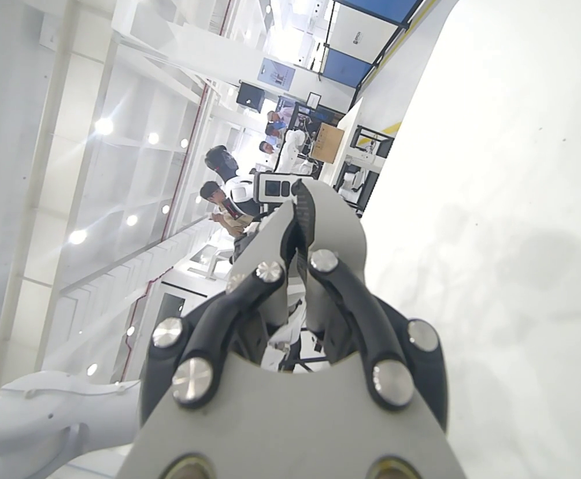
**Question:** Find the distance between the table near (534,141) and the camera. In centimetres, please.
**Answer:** 19.7 cm.

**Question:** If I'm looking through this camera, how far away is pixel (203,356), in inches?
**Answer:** 2.7 in.

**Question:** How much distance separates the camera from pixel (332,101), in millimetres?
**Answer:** 4018 mm.

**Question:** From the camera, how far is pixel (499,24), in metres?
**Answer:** 0.281 m.

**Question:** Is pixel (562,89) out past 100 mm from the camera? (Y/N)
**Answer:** Y.

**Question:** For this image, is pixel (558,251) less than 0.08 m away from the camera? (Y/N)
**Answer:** N.

